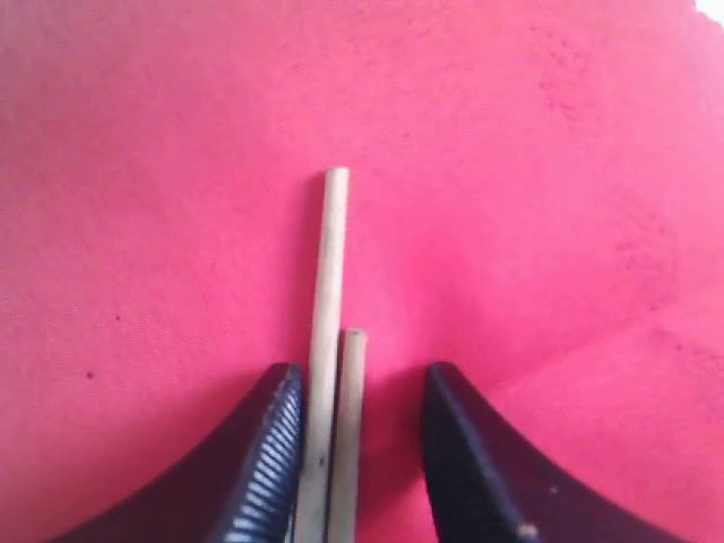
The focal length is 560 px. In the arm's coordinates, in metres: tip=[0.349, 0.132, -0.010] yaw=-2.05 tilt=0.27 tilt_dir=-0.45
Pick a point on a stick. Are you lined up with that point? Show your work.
Stick: pixel (310, 525)
Going straight down, the gripper lands at: (367, 405)
Gap right in the image ≈ -0.011 m
Gap up in the image ≈ -0.019 m
Image right, in the arm's axes = (cos(yaw), sin(yaw)) = (cos(-2.05), sin(-2.05)) = (-0.461, -0.887)
Image up, in the arm's axes = (-sin(yaw), cos(yaw)) = (0.887, -0.461)
Move = gap right * image right + gap up * image up = -0.011 * (-0.461, -0.887) + (-0.019) * (0.887, -0.461) = (-0.012, 0.019) m
Target = tip + move = (0.349, 0.132) + (-0.012, 0.019) = (0.337, 0.151) m
Distance to move = sqrt((-0.012)^2 + 0.019^2) = 0.022 m
Lined up (within 0.02 m)? 0.022 >= 0.02, so no
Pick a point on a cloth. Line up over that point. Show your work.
Cloth: pixel (532, 144)
Going straight down, the gripper lands at: (367, 405)
Gap right in the image ≈ 0.033 m
Gap up in the image ≈ 0.056 m
Image right, in the arm's axes = (cos(yaw), sin(yaw)) = (cos(-2.05), sin(-2.05)) = (-0.461, -0.887)
Image up, in the arm's axes = (-sin(yaw), cos(yaw)) = (0.887, -0.461)
Move = gap right * image right + gap up * image up = 0.033 * (-0.461, -0.887) + 0.056 * (0.887, -0.461) = (0.034, -0.055) m
Target = tip + move = (0.349, 0.132) + (0.034, -0.055) = (0.383, 0.077) m
Distance to move = sqrt(0.034^2 + (-0.055)^2) = 0.065 m
Lined up before the move (within 0.02 m)? 0.065 >= 0.02, so no
